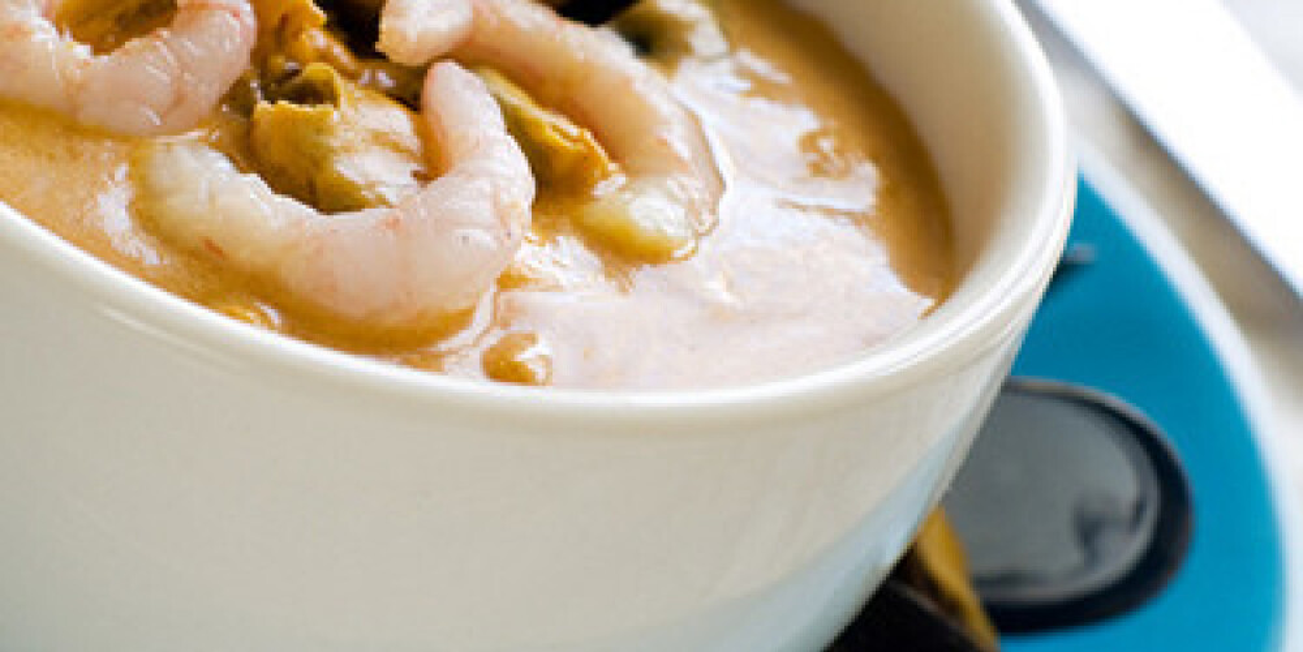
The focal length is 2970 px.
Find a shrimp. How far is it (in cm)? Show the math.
Position in the image: (361, 243)
Edge pixels: (162, 231), (529, 211)
Size in the image = sqrt((529 - 162)^2 + (231 - 211)^2) = 368 px
Actual size: about 3.5 cm
Distance = focal length * actual size / size in the image = 2970 * 3.5 / 368 = 28.2 cm
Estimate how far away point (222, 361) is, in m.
0.248
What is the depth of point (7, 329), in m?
0.253
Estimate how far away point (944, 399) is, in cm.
27.9
